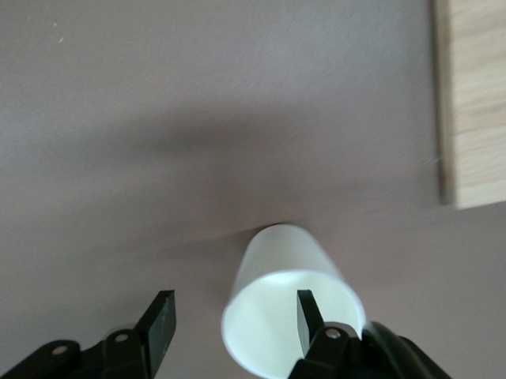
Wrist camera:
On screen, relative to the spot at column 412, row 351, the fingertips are higher.
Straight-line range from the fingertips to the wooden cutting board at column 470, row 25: 21.0 cm.
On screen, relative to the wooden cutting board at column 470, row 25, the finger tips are lower.
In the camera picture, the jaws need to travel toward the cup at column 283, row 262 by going up.
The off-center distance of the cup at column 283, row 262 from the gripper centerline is 2.6 cm right.
